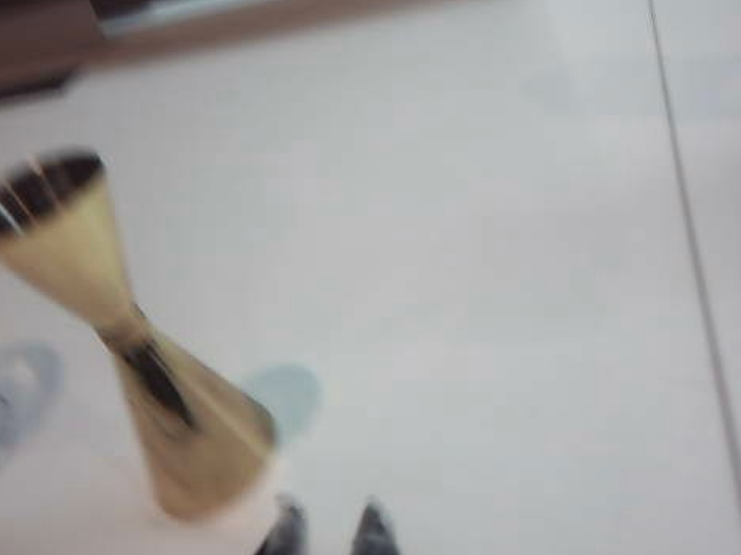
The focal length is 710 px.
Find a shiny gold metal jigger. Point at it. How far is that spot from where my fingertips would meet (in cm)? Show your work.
Where the fingertips would meet: pixel (334, 518), depth ≈ 9.6 cm
Shiny gold metal jigger: pixel (219, 418), depth ≈ 26.2 cm
Ahead = object depth − fingertip depth = 26.2 − 9.6 = 16.6 cm
Right of the fingertips ≈ -5.7 cm
Down from the fingertips ≈ 2.8 cm
Distance = √(ahead² + right² + down²) = √(16.6² + (-5.7)² + 2.8²) = 17.8 cm
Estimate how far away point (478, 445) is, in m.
0.254
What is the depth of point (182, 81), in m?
0.627
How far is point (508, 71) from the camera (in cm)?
46.6
